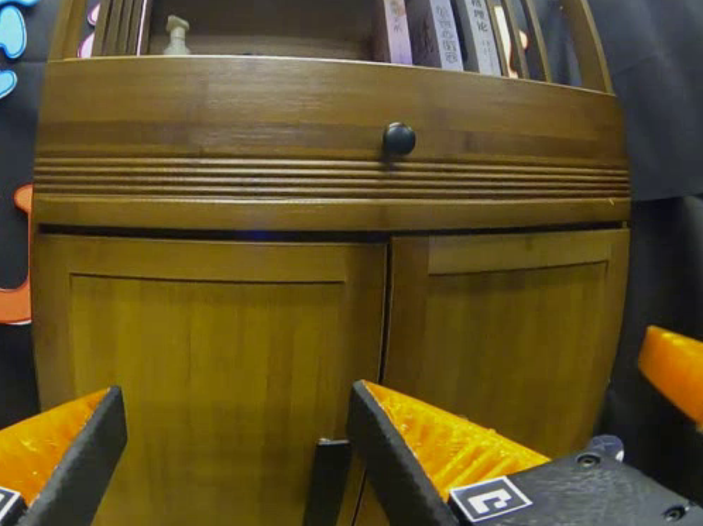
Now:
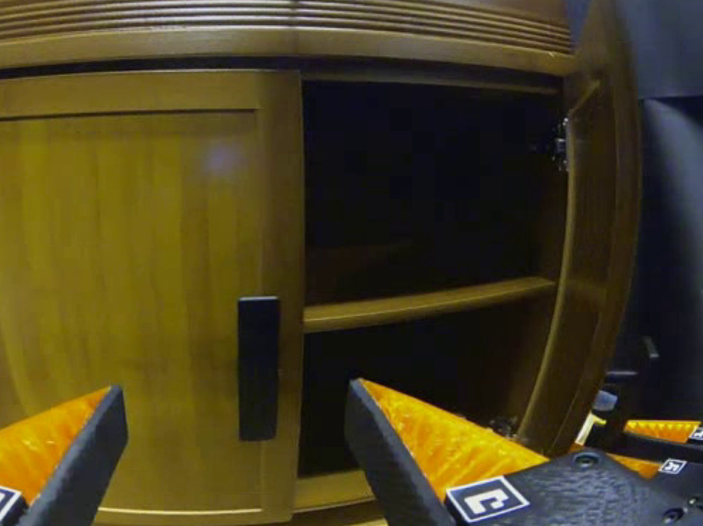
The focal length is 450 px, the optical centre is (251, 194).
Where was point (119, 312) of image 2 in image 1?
[201, 447]
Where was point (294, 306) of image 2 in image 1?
hidden
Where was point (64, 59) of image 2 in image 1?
[159, 225]
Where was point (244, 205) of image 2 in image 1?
[326, 364]
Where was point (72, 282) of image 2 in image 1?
[159, 422]
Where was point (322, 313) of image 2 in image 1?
hidden
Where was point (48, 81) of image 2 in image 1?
[143, 244]
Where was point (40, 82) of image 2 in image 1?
[134, 244]
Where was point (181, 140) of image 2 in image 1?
[272, 307]
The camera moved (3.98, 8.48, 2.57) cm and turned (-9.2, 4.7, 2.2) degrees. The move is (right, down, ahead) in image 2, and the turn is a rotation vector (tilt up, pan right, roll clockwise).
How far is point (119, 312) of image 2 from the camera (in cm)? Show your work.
Same point in image 1: (201, 447)
Lens distortion: too large to triangulate
Estimated depth ≈ 32.0 cm
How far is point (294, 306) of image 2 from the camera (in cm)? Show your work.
Same point in image 1: hidden, so can't triangulate
Estimated depth ≈ 33.3 cm
